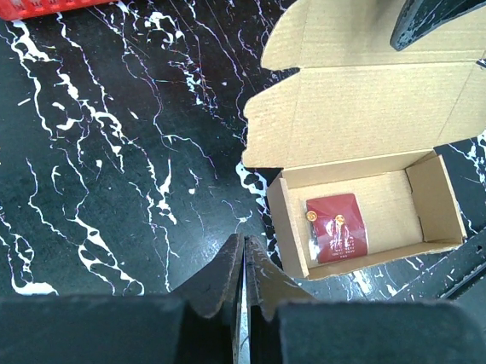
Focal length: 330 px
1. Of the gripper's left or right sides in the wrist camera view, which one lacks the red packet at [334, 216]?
left
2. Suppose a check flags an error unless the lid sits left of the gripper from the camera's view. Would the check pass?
no
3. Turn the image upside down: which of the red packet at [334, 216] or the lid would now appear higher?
the red packet
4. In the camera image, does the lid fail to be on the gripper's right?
no
